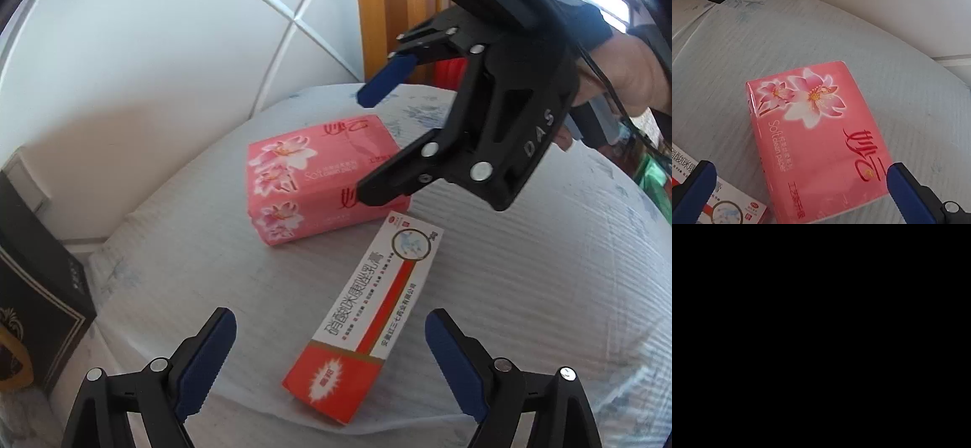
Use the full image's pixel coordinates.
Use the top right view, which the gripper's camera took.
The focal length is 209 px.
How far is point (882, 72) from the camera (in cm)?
24.4
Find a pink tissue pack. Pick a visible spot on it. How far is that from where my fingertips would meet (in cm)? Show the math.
Where the fingertips would meet: pixel (801, 161), depth ≈ 12.9 cm
Pink tissue pack: pixel (816, 142), depth ≈ 13.5 cm
Ahead = object depth - fingertip depth = 13.5 - 12.9 = 0.6 cm
Right of the fingertips ≈ 1.0 cm
Down from the fingertips ≈ -1.1 cm
Total distance = √(ahead² + right² + down²) = √(0.6² + 1.0² + (-1.1)²) = 1.6 cm
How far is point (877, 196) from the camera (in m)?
0.118
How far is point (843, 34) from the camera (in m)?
0.271
